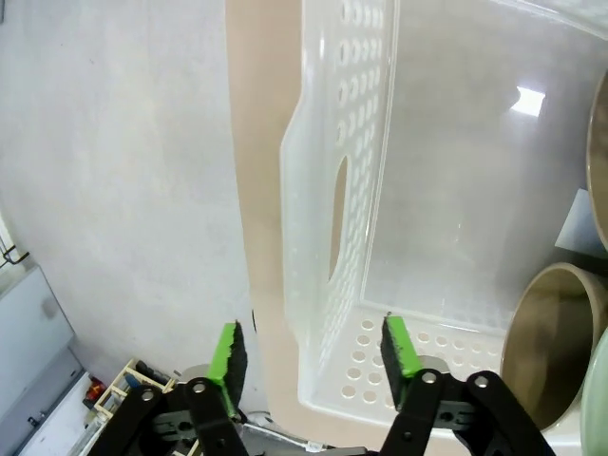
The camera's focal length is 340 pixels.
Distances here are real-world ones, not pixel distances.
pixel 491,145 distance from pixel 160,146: 1.41 m
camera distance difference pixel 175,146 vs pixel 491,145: 1.17 m
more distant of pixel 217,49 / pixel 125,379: pixel 125,379
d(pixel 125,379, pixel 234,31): 3.40 m
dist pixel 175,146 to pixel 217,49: 0.45 m
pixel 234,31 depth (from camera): 0.15 m
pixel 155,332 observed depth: 2.24 m
